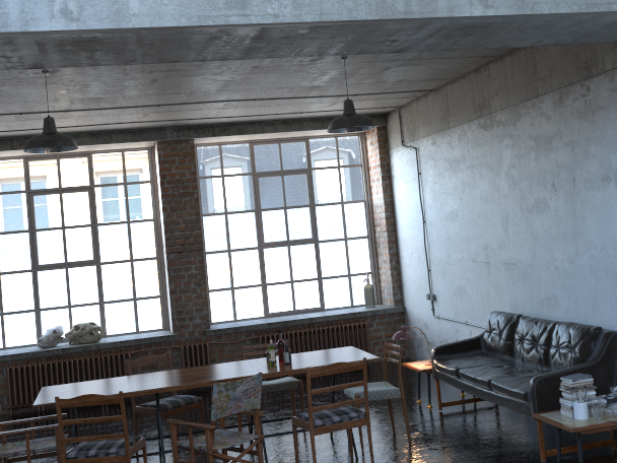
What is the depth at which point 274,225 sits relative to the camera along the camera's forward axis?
14669 millimetres

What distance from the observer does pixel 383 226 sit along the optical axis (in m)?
14.4

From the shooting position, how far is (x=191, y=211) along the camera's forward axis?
44.7 ft

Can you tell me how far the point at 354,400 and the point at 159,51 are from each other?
363 cm

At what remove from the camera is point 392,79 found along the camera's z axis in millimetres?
10920

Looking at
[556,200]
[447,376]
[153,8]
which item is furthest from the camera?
[447,376]

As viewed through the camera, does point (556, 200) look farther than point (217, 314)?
No

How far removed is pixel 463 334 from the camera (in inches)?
468

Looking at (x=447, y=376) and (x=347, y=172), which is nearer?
(x=447, y=376)

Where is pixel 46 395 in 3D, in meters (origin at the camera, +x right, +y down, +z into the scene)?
(-2.37, 1.48, 8.38)

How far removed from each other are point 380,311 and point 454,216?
2.85 m

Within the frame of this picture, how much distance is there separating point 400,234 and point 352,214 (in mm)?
1161

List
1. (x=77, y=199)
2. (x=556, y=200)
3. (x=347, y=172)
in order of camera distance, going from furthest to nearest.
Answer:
(x=347, y=172)
(x=77, y=199)
(x=556, y=200)

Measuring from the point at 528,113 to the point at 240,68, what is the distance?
3075mm

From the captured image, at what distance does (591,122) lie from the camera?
8174 millimetres

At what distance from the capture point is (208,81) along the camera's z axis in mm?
9943

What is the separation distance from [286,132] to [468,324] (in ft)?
14.1

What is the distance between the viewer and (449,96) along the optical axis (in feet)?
37.8

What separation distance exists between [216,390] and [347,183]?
7981mm

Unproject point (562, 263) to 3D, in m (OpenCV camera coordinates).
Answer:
(2.56, 0.32, 9.00)

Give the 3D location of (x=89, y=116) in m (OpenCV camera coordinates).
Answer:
(-2.82, -1.49, 11.71)

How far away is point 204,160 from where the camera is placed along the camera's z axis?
1445 centimetres

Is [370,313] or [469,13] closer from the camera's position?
[469,13]
